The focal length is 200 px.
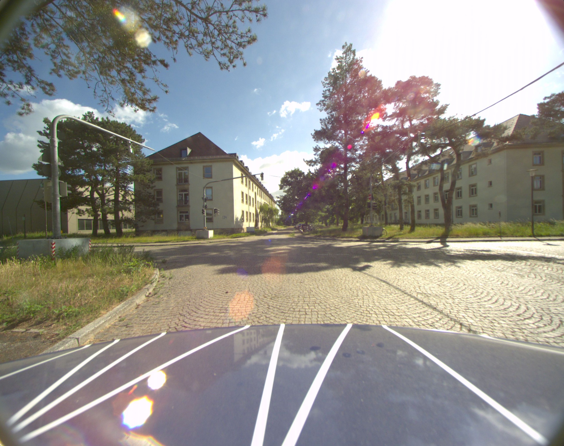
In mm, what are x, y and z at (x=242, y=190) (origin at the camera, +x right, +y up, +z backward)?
(-7404, 6454, -36557)

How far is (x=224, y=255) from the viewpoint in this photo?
10962 mm

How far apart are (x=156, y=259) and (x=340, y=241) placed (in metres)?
14.4

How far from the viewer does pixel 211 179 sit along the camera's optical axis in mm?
31600

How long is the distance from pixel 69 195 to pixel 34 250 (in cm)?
248

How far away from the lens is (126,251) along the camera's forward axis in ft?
29.0

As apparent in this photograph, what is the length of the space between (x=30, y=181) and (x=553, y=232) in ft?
225

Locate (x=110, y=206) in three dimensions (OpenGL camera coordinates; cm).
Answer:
(-2214, 242, -2541)

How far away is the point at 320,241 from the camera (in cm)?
1831

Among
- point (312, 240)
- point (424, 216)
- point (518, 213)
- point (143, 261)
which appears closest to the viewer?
point (143, 261)

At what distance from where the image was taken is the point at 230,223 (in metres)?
31.5

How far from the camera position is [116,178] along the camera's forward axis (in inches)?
1110

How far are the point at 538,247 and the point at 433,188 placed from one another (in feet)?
124

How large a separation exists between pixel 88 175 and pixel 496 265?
36.0 meters

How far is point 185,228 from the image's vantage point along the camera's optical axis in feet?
105

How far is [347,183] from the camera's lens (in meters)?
26.7

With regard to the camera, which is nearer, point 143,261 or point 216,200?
point 143,261

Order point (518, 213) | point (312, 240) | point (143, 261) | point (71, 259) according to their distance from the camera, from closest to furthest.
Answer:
point (71, 259) → point (143, 261) → point (312, 240) → point (518, 213)

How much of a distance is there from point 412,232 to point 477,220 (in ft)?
69.0

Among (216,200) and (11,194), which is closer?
(216,200)

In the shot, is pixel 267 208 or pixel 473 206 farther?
pixel 267 208

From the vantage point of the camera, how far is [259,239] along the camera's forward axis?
21.6 metres

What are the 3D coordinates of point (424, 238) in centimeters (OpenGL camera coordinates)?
(1214, -114, -1700)
